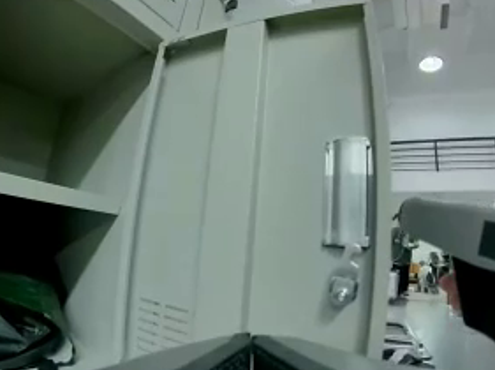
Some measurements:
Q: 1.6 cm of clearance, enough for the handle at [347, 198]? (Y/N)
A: N
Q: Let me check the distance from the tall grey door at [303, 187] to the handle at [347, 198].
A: About 3.8 cm, straight-line.
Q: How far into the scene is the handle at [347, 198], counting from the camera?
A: About 20.2 cm from the camera.
